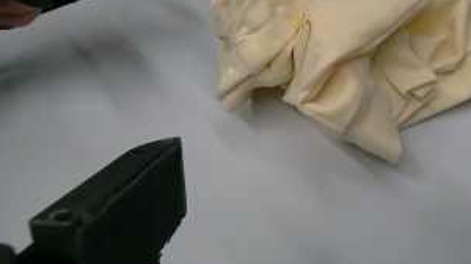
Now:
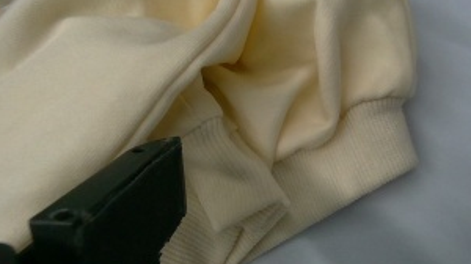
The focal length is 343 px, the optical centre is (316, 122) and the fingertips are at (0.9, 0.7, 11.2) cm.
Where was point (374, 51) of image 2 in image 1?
out of view
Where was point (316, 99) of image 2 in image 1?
[449, 48]
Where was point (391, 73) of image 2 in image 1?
out of view
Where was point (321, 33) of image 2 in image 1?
[461, 12]
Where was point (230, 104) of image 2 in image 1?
[411, 39]
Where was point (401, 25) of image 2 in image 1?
out of view
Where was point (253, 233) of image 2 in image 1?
[415, 105]
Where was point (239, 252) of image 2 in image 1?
[406, 112]
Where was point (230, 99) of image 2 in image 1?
[411, 37]
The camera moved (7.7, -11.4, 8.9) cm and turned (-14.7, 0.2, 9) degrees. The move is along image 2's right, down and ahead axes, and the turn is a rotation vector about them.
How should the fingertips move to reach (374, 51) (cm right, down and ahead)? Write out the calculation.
Match in image 1: out of view, so can't triangulate
Depth ≈ 12.3 cm
Right of the camera = (x - centre x) · depth / focal length = (374 - 316) · 12.3 / 343 = 2.1 cm
Down from the camera = (y - centre y) · depth / focal length = (51 - 122) · 12.3 / 343 = -2.5 cm
Offset = (right, down, depth) - fingertips = (2.1, -2.5, 12.3) - (0.9, 0.7, 11.2) = (1.2, -3.2, 1.1) cm
Between the fingers? no
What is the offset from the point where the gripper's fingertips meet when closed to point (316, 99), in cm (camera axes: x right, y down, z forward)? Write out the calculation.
Match in image 1: (449, 48)
Lens distortion: small
With the camera's turn undone = (449, 48) rotated by (14.7, -0.2, -9) degrees = (439, -74)
Parallax in y = -74 - 99 = -173 px
Pixels from centre = -74 - 122 = -196 px
Depth = (focal length · move down - pixels from centre · move ahead) / parallax = (343 · (-11.4) - (-196) · 8.9) / (-173) = (-3910.2 - (-1744.4)) / (-173) = -2165.8 / (-173) = 12.5 cm
Right of the camera = (x - centre x) · depth / focal length = (316 - 316) · 12.5 / 343 = 0.0 cm
Down from the camera = (y - centre y) · depth / focal length = (99 - 122) · 12.5 / 343 = -0.8 cm
Offset = (right, down, depth) - fingertips = (0.0, -0.8, 12.5) - (0.9, 0.7, 11.2) = (-0.9, -1.5, 1.3) cm
Between the fingers? no
